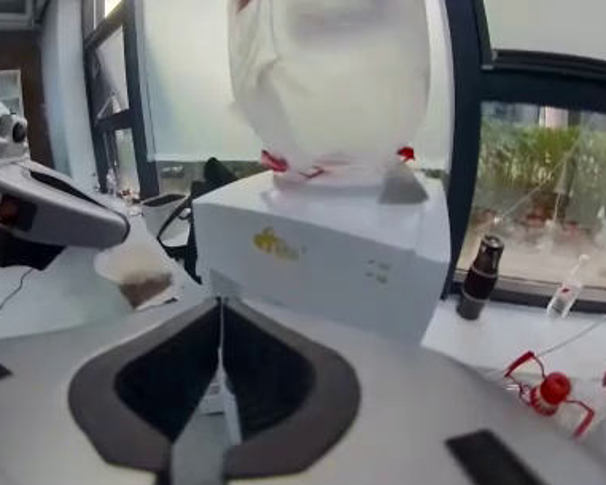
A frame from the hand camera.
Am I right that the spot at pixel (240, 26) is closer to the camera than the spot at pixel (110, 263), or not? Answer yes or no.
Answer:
No.
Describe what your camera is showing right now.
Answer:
A gripper is in front of a large white box with a pale bag on top, in a bright room with tall windows and various items on the white surfaces around it.
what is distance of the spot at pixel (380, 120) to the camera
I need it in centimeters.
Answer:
22.9cm.
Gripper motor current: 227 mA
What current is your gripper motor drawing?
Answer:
227 mA
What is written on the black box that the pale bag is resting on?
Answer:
The box under the bag is white, not black, and its small yellowish marking is too blurry to read.
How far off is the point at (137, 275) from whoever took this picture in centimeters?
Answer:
15.5cm.
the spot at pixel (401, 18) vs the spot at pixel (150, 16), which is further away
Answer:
The spot at pixel (150, 16).
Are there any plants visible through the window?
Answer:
Yes, there are.
